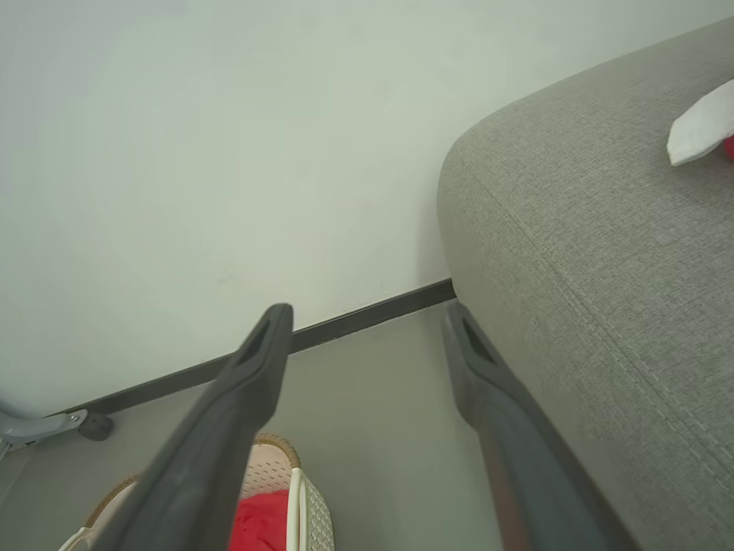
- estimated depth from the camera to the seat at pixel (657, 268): 18.3 centimetres
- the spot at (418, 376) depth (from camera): 58.1 centimetres
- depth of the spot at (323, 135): 50.0 centimetres
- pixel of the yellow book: Not in frame
